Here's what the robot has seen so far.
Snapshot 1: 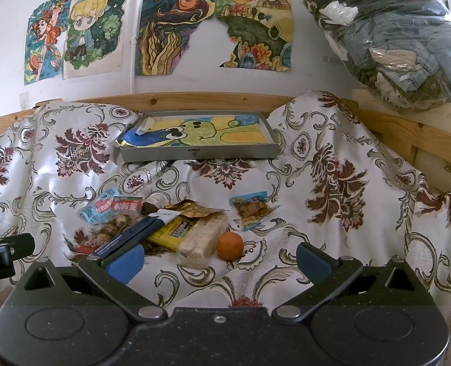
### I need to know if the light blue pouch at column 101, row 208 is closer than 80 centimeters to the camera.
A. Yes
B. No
A

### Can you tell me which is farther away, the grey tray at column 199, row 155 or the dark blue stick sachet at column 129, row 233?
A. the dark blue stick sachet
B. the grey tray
B

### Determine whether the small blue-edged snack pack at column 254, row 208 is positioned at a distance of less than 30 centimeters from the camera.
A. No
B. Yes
A

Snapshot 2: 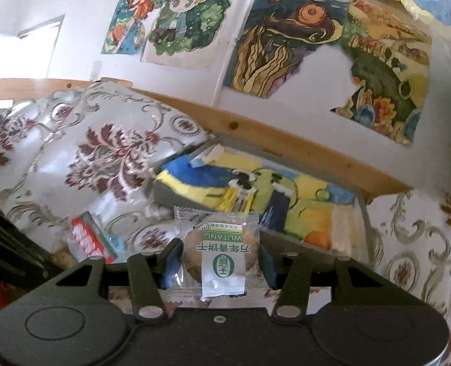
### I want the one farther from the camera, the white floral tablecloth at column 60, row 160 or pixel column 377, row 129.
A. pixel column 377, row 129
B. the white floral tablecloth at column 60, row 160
A

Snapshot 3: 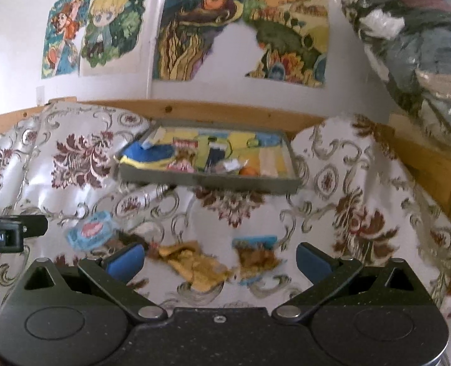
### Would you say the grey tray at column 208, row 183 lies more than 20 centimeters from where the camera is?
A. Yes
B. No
A

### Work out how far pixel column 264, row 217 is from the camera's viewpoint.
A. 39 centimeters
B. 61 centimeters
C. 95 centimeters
A

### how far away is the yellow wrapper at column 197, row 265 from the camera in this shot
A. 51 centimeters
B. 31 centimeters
B

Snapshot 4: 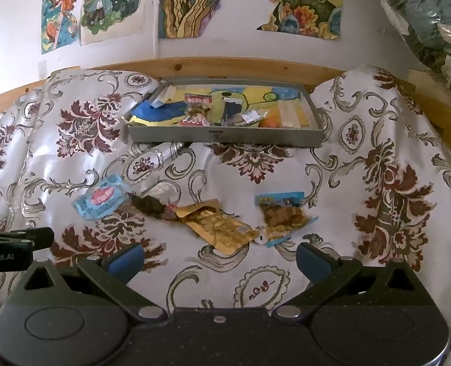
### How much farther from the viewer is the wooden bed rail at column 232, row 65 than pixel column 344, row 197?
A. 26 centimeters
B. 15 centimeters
A

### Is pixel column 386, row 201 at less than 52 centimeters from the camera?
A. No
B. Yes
B

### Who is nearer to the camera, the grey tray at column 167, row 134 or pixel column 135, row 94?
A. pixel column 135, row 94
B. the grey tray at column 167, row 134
B

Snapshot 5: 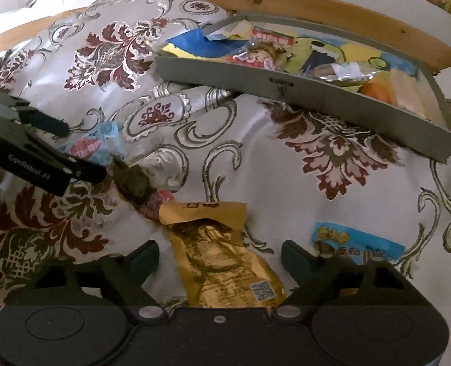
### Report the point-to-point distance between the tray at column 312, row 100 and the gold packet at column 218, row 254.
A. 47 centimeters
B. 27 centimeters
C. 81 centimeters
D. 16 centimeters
D

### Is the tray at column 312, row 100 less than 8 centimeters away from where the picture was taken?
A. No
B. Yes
A

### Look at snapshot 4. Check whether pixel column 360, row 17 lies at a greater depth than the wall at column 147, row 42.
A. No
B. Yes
A

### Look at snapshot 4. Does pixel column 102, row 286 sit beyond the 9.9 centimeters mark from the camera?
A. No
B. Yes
A

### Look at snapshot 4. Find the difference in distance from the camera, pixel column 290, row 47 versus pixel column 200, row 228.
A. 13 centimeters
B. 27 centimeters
B

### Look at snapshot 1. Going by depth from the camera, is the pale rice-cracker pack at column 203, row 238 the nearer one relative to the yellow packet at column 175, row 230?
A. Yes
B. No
A

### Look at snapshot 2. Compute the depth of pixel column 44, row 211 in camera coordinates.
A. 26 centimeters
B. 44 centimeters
A

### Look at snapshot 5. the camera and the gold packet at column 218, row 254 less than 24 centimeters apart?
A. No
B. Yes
B

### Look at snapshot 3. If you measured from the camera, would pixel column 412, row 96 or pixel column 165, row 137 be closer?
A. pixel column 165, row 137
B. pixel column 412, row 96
B

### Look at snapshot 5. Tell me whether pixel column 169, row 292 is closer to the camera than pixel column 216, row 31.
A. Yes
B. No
A

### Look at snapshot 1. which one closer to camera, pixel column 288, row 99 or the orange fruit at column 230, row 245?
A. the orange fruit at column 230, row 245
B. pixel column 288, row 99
A

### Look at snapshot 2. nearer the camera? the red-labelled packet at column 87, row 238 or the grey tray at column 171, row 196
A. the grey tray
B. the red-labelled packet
B

